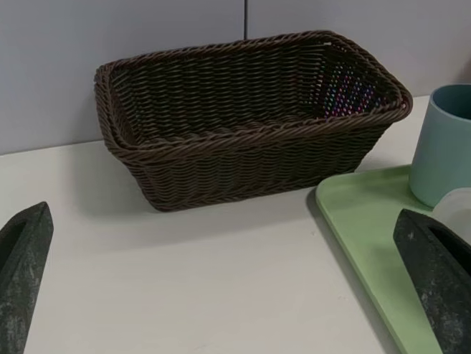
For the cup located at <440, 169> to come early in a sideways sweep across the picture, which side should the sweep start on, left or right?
Right.

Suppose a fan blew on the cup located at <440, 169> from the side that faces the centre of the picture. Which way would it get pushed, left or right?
Right.

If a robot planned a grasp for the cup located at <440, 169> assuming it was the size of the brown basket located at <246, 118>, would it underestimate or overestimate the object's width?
Overestimate.

